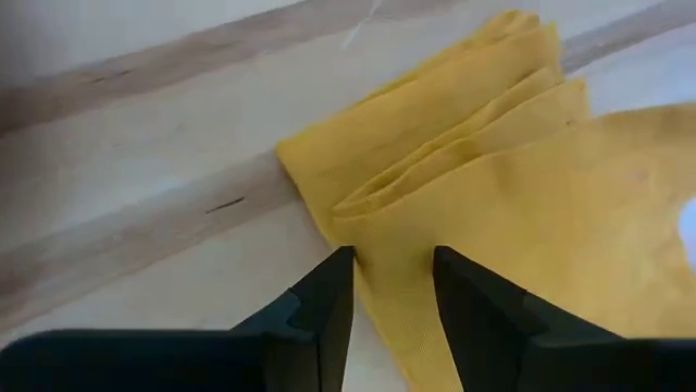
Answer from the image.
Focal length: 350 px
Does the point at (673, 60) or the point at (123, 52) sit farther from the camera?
The point at (673, 60)
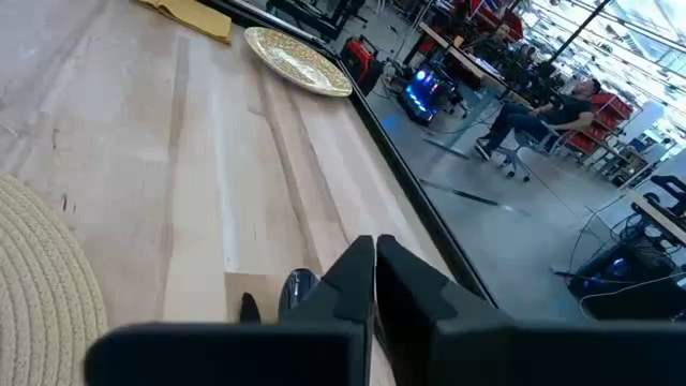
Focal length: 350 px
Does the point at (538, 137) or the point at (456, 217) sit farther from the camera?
The point at (538, 137)
